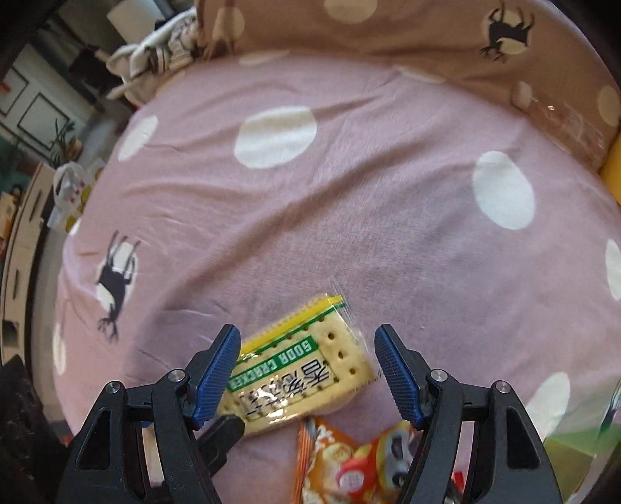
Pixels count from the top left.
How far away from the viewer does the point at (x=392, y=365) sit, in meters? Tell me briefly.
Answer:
The range from the camera to the point at (x=392, y=365) is 0.088m.
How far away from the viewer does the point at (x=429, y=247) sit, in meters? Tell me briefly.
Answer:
The range from the camera to the point at (x=429, y=247) is 0.136m.
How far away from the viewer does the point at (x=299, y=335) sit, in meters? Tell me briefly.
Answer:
The range from the camera to the point at (x=299, y=335) is 0.124m.
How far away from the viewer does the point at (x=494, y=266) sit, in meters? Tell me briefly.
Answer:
The range from the camera to the point at (x=494, y=266) is 0.125m.
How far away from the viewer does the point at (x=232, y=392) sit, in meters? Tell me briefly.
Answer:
The range from the camera to the point at (x=232, y=392) is 0.123m.
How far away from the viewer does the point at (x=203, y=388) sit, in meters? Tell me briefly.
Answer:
The range from the camera to the point at (x=203, y=388) is 0.069m.
